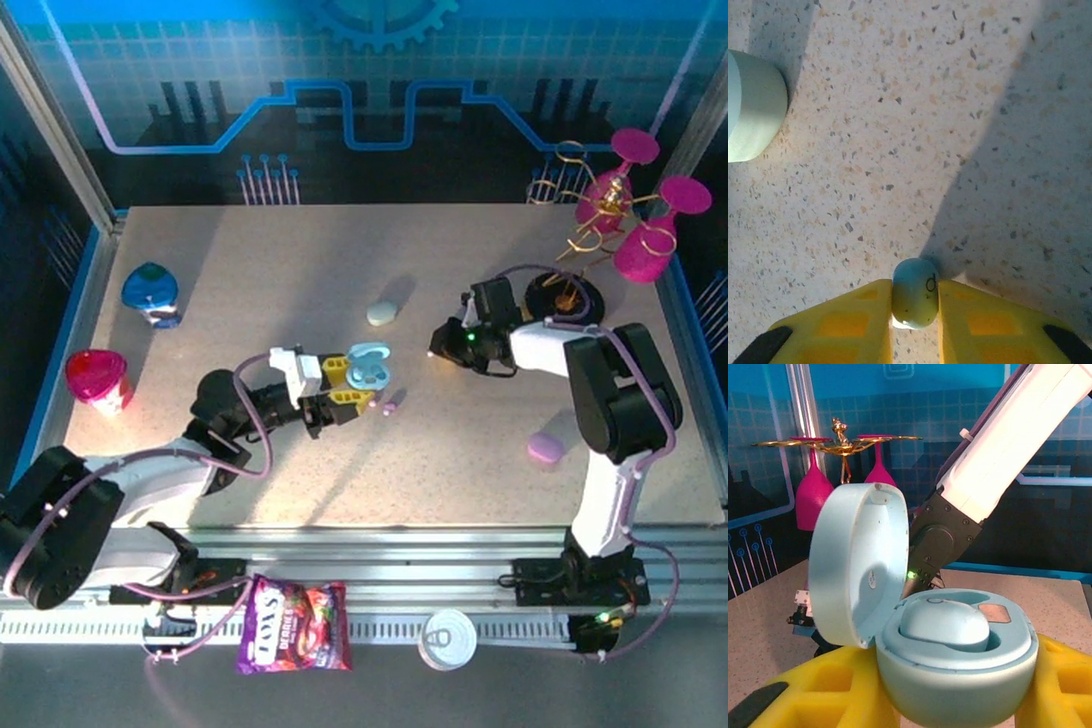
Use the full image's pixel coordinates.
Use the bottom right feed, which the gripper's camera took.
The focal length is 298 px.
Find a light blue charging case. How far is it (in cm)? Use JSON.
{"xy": [957, 667], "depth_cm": 5.6}
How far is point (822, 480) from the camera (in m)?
0.552
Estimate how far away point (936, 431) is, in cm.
69.5
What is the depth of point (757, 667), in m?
0.420
